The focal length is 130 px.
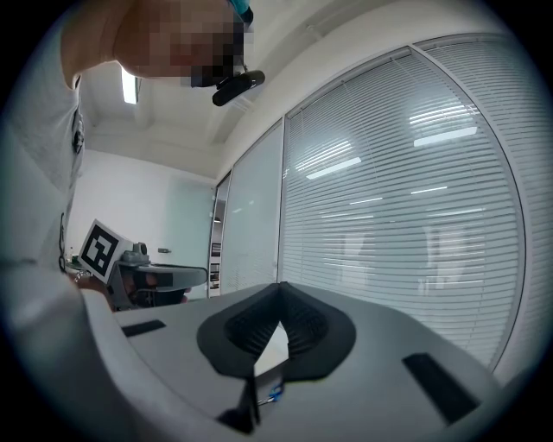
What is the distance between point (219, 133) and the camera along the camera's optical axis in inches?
86.56

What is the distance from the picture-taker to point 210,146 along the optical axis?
235.8cm

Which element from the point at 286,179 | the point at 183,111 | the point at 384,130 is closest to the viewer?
the point at 384,130

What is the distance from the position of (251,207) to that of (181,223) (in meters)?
1.61

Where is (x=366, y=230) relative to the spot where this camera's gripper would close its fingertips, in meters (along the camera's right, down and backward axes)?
(0.346, -0.009, -0.335)

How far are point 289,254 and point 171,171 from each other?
245.4cm

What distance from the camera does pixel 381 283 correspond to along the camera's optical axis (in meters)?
0.36

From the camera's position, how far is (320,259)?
0.57 meters

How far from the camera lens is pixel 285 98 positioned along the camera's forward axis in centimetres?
98.9

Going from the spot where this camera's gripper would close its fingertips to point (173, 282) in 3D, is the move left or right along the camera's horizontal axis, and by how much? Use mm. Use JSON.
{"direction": "left", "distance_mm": 131}

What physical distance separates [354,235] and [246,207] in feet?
3.04

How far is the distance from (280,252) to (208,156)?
101.35 inches

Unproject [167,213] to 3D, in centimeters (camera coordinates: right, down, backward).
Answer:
(-180.4, -9.2, -175.9)

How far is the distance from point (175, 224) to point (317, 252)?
2.24m

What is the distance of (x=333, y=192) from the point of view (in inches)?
22.50

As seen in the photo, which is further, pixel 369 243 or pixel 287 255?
pixel 287 255

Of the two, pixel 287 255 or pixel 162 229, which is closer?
pixel 287 255

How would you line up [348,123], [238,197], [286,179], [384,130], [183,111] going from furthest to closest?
[183,111]
[238,197]
[286,179]
[348,123]
[384,130]

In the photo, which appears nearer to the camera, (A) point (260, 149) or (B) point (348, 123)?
(B) point (348, 123)

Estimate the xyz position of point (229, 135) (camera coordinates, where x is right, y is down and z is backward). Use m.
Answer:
(-0.985, -1.719, -2.303)

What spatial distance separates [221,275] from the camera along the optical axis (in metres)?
1.43

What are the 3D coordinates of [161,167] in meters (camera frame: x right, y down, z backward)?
(-2.023, -0.909, -1.728)

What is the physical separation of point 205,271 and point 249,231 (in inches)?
35.46

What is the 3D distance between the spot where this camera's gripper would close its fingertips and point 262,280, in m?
0.83

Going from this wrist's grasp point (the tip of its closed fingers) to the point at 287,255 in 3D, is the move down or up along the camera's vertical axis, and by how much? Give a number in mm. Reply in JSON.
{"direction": "down", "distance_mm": 152}

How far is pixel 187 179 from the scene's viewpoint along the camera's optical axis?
2005mm

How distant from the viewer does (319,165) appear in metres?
0.66
